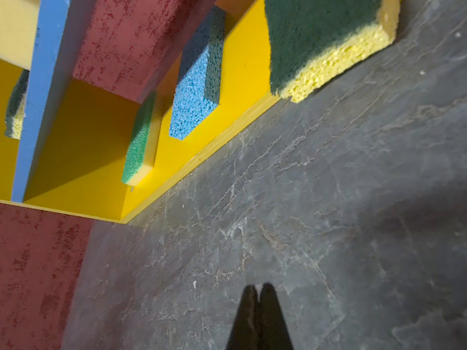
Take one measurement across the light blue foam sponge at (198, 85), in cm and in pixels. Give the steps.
Actual span ~ 12.4 cm
Opposite edges: (190, 132), (212, 8)
Span in the image = sqrt((212 - 190)**2 + (132 - 8)**2) = 126 px
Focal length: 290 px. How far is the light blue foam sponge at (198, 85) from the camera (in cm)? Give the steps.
Distance from the camera = focal length * actual span / span in the image = 290 * 12.4 / 126 = 28.5 cm
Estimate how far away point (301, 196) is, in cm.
16.3
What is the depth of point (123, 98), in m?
0.503
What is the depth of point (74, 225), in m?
0.712
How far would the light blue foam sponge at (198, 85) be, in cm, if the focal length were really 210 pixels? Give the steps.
Distance from the camera = focal length * actual span / span in the image = 210 * 12.4 / 126 = 20.7 cm
